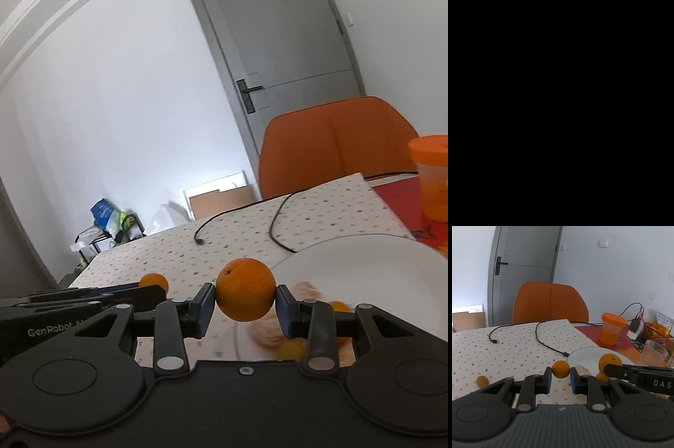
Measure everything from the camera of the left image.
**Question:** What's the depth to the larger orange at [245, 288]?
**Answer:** 0.12 meters

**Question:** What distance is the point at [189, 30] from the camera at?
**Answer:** 1.31 meters

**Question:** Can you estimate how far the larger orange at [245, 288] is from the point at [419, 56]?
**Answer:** 1.09 meters

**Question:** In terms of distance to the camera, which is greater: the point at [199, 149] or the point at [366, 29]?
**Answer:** the point at [199, 149]

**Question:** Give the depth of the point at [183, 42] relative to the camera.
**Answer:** 1.36 meters

